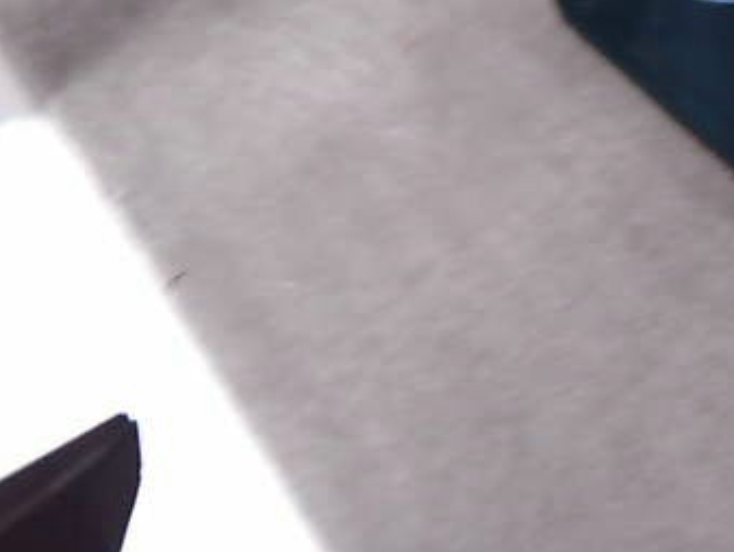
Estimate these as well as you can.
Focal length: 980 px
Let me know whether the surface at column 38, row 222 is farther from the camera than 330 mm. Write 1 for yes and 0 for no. 1
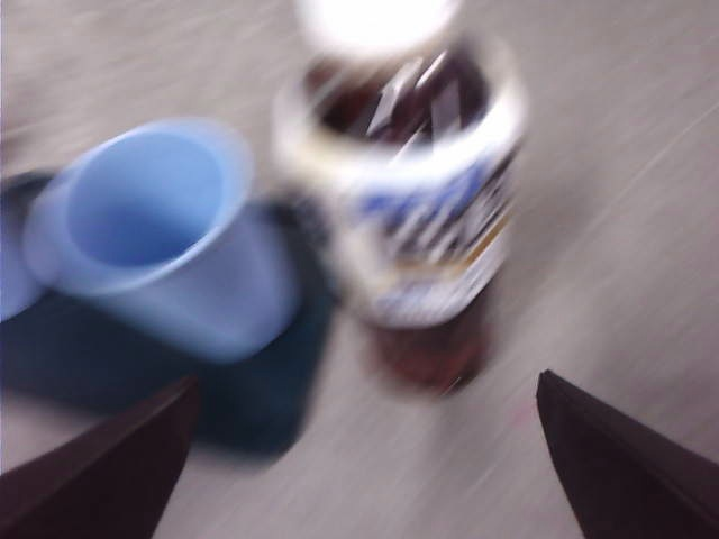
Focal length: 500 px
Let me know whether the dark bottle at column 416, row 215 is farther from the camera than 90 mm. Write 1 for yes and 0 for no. 1
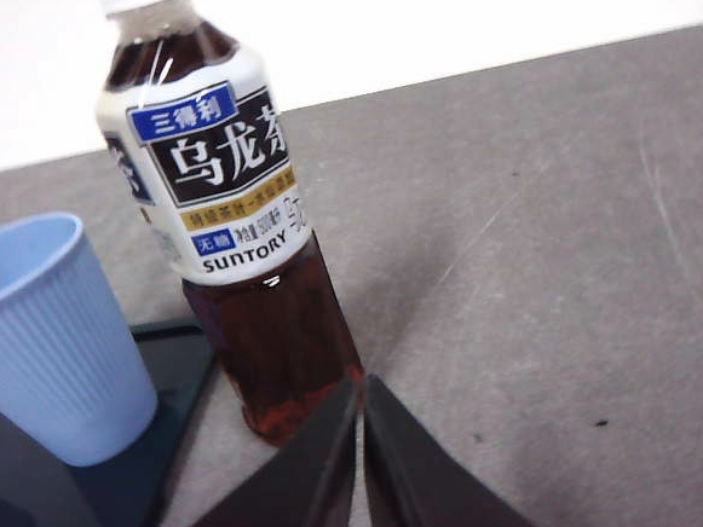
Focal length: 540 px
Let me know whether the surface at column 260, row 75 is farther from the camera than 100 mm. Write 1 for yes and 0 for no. 1
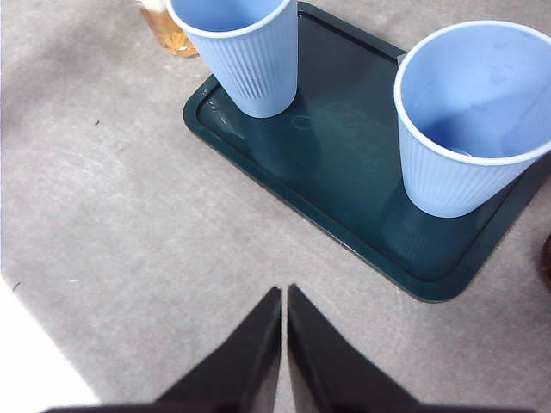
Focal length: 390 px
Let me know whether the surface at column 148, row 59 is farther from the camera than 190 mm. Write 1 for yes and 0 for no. 1
